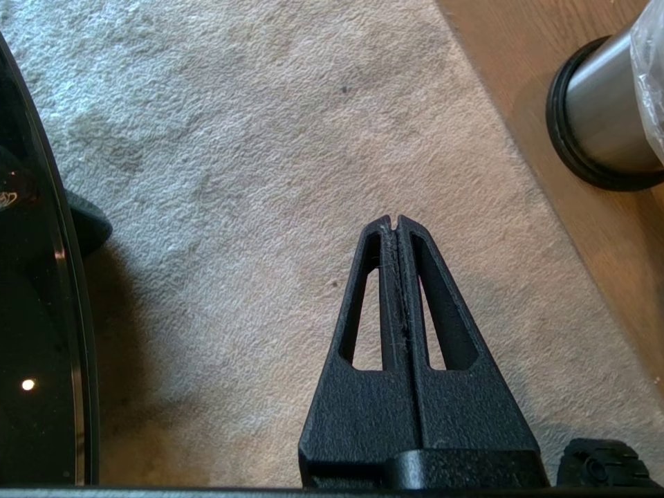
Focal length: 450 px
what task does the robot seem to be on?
Unclear, gripper is closed and empty
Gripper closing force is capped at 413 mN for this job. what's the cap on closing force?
The closing force is capped at 413 mN.
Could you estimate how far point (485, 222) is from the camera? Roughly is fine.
65 centimeters
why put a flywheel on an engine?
It stores rotational energy and smooths out the pulses in the engine's speed.
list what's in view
A black two-fingered gripper, a beige carpet, a wood floor, a metal bin with a plastic liner, and part of a glossy black surface with a curved edge.
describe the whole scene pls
The camera looks down past a closed black gripper at a light, textured carpet with a few dark specks. A glossy black curved surface runs down the left side, and a silver bin with a black base stands on wood flooring at the upper right.
